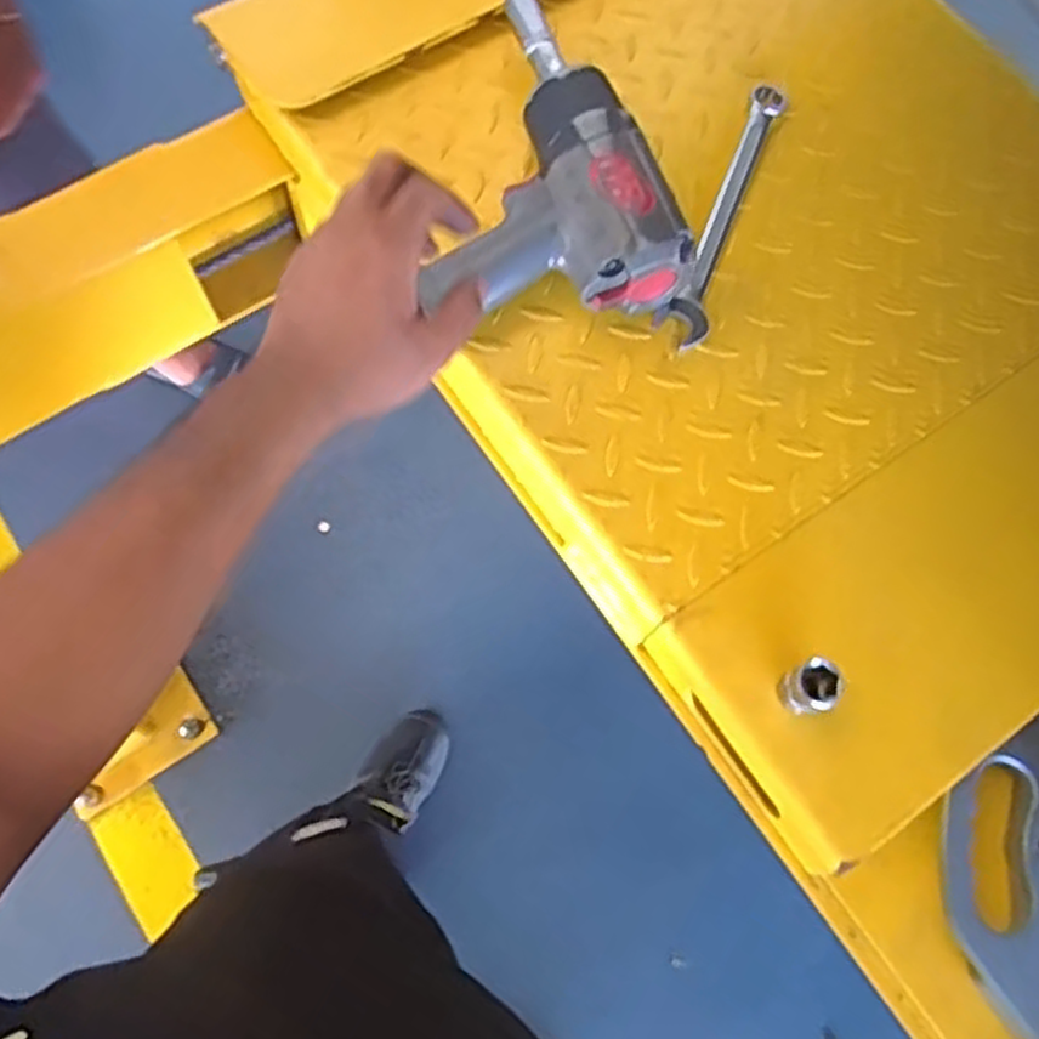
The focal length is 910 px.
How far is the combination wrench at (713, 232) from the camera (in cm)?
63.5
